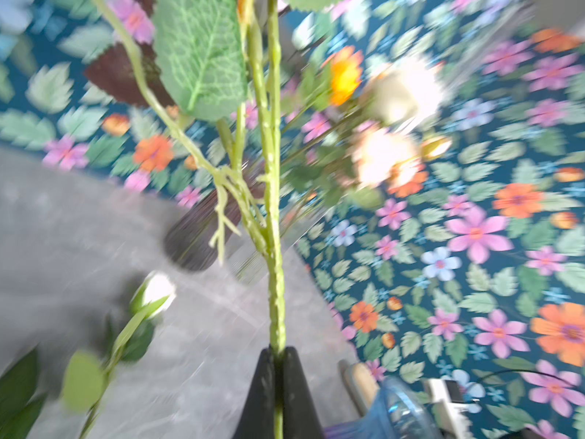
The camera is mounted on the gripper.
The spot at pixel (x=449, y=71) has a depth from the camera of 77.2 cm.
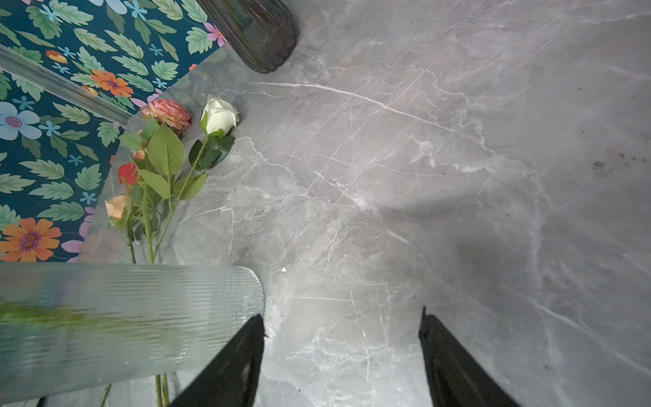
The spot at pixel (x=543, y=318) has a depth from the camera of 13.2 cm.
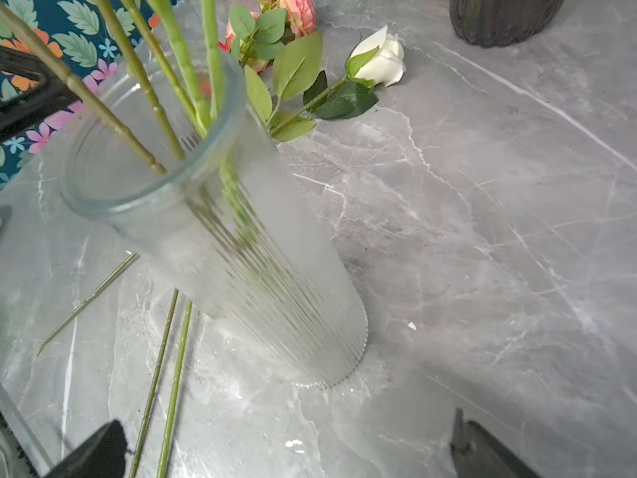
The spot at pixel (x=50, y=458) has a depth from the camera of 26.0 cm.
